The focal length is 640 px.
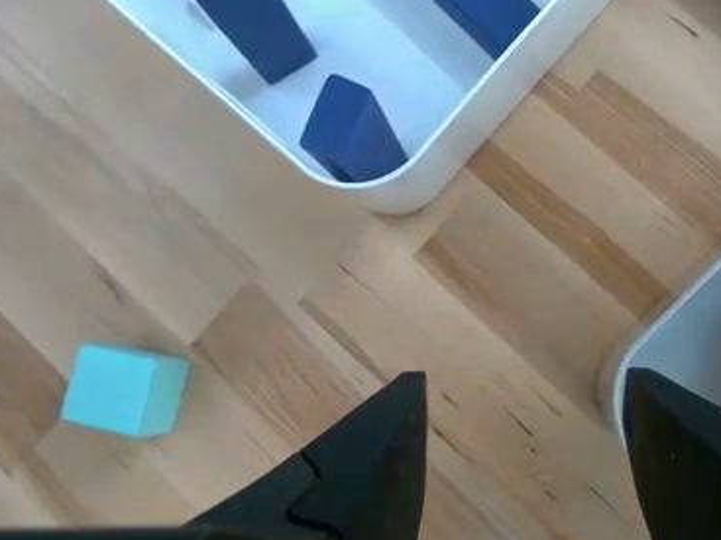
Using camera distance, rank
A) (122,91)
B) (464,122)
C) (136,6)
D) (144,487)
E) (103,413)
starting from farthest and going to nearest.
(122,91), (144,487), (103,413), (136,6), (464,122)

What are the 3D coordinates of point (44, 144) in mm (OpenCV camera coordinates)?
(-135, -54, 305)

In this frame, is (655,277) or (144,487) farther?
(144,487)

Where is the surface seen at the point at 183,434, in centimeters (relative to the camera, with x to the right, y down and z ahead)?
(-7.1, 6.8, 27.5)

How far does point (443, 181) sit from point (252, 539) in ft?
0.717

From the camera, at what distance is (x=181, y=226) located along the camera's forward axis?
0.288 m

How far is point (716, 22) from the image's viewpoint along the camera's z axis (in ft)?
0.838

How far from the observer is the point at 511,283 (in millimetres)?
258

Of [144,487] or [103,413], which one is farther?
[144,487]

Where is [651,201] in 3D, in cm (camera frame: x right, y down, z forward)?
(12.1, -2.9, 25.1)

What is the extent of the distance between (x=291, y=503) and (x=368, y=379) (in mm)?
200

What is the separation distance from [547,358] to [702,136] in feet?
0.378

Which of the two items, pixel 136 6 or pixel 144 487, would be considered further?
pixel 144 487

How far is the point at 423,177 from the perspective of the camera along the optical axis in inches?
8.49

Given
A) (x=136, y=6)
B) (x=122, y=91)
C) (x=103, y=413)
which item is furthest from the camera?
(x=122, y=91)

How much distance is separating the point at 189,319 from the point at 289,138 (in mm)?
87

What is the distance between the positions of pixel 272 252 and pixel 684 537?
0.222 m

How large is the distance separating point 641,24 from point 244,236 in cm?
19.4

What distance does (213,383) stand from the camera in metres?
0.276

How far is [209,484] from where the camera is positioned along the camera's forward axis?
0.886 ft

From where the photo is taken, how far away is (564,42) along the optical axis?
0.246 meters

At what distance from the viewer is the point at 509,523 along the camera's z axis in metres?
0.244

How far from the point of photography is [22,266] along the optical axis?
0.980 ft
